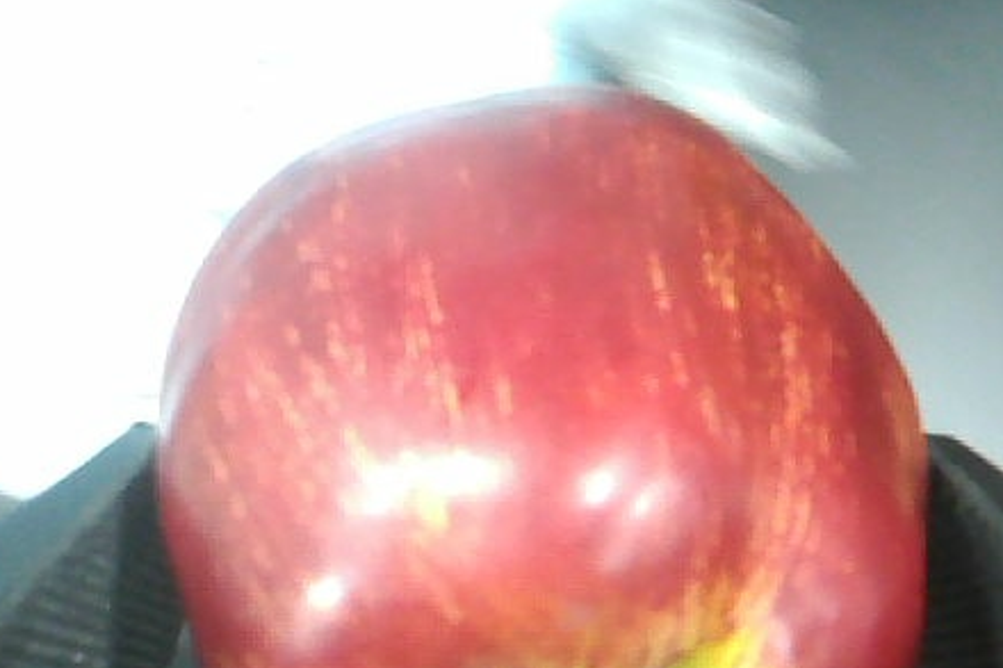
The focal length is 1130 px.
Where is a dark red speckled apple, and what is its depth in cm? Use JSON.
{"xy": [543, 377], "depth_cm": 8.6}
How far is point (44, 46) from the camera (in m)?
0.256
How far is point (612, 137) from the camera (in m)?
0.105
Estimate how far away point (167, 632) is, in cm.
7.8
